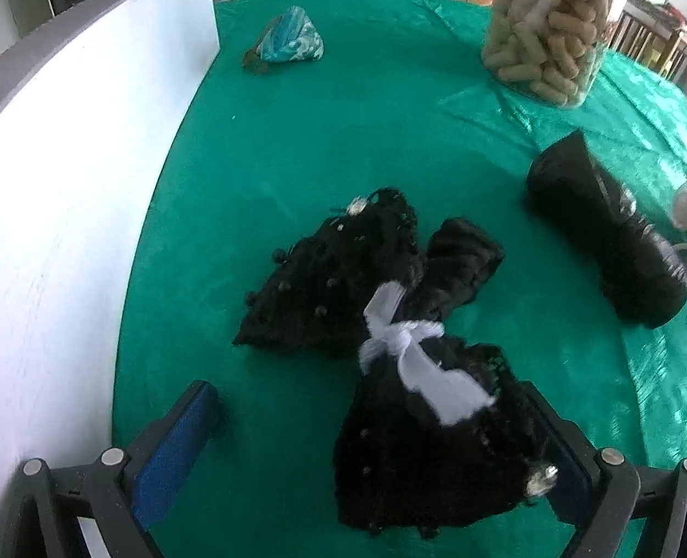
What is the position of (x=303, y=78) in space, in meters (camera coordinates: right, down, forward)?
(-0.031, -0.150, 0.218)

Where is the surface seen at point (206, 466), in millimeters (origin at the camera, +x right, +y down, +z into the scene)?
(-51, 69, 103)

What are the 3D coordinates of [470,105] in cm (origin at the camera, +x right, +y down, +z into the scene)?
(9.0, -12.6, 20.8)

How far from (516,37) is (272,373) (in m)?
0.301

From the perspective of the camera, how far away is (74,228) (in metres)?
0.096

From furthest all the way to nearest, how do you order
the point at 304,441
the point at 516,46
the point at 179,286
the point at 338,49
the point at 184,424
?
1. the point at 338,49
2. the point at 516,46
3. the point at 179,286
4. the point at 304,441
5. the point at 184,424

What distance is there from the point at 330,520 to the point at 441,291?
0.089 m

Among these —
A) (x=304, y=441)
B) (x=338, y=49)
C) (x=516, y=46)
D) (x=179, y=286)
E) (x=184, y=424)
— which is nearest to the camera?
(x=184, y=424)

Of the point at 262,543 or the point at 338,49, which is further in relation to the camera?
the point at 338,49

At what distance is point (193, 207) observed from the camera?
0.512 ft

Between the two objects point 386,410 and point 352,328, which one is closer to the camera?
point 386,410

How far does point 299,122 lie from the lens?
190 millimetres

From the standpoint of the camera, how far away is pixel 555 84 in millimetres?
209

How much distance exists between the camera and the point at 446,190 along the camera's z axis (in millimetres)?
165

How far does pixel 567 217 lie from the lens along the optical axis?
14.7 centimetres

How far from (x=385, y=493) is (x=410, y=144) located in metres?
0.174

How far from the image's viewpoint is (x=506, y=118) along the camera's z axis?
0.205 metres

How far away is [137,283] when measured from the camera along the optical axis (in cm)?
13.7

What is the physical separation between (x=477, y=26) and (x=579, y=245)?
13.42 inches

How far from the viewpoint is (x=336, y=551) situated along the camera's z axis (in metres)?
0.089

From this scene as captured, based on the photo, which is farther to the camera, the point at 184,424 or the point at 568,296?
the point at 568,296

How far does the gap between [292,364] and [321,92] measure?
0.597ft

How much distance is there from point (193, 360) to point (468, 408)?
10.0 centimetres
